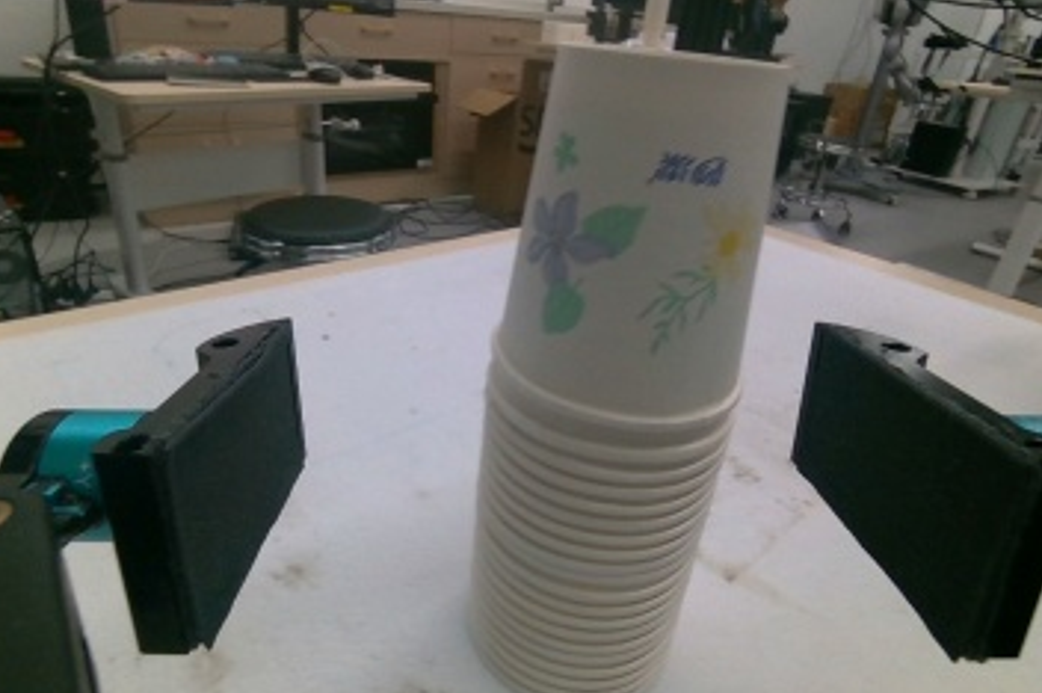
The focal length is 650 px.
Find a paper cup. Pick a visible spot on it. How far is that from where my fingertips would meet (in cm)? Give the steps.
Where the fingertips would meet: pixel (546, 391), depth ~ 11.4 cm
Paper cup: pixel (623, 324), depth ~ 14.8 cm
Forward = object depth - fingertip depth = 14.8 - 11.4 = 3.4 cm
Right of the fingertips ~ 2.1 cm
Down from the fingertips ~ -1.3 cm
Straight-line distance = sqrt(forward**2 + right**2 + down**2) = sqrt(3.4**2 + 2.1**2 + (-1.3)**2) = 4.2 cm
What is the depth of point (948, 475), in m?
0.072
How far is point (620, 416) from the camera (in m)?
0.156
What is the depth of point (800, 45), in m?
4.254
